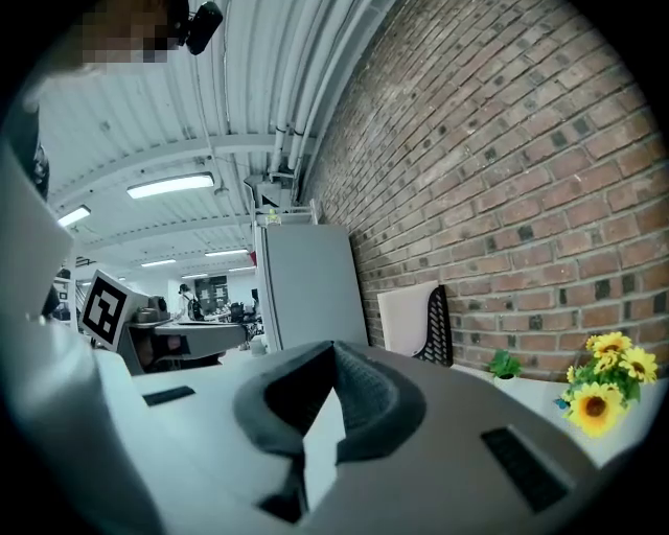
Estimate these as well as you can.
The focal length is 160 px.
Tell me: the spot at (318, 331) or the folder near (407, 319), which is nearer the camera?
Options: the spot at (318, 331) | the folder near (407, 319)
the folder near (407, 319)

Depth to the spot at (309, 291), please.
Options: 81.4 centimeters | 394.0 centimeters | 179.1 centimeters
81.4 centimeters

From where this photo was taken, how far away is the spot at (221, 175)?
Options: 337.1 centimeters | 162.0 centimeters
162.0 centimeters

what is distance of the spot at (340, 199) to the camera
Options: 63.9 centimeters | 114.1 centimeters | 363.3 centimeters | 203.6 centimeters
114.1 centimeters

